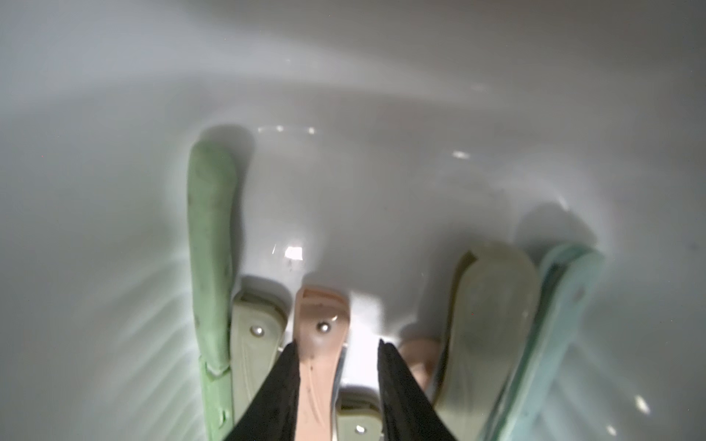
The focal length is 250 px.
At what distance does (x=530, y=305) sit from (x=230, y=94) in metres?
0.11

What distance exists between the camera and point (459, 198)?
0.08 meters

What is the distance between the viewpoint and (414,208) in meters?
0.08

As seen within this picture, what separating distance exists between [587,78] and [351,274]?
87 mm

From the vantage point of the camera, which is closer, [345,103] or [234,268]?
[345,103]

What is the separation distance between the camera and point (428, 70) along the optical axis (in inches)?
2.63

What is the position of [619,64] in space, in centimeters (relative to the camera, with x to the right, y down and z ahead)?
(7.0, -3.6, 6.2)

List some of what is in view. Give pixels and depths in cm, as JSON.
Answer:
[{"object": "white box wall", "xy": [343, 114], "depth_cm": 7.3}, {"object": "pink fruit knife", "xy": [321, 343], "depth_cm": 9.6}]

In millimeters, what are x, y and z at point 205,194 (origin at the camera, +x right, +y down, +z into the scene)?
(-43, -6, 78)

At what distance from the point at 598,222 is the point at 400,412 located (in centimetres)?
8.0

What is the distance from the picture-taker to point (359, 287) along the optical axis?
9.7 cm

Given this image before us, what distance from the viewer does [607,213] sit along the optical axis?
75 mm

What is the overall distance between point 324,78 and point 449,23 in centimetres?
3.4

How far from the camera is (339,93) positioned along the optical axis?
7.1 centimetres

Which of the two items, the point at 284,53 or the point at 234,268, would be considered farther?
the point at 234,268

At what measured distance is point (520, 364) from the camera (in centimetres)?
8.5

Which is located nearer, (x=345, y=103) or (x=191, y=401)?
(x=345, y=103)

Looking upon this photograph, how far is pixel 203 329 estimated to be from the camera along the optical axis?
9.7 centimetres
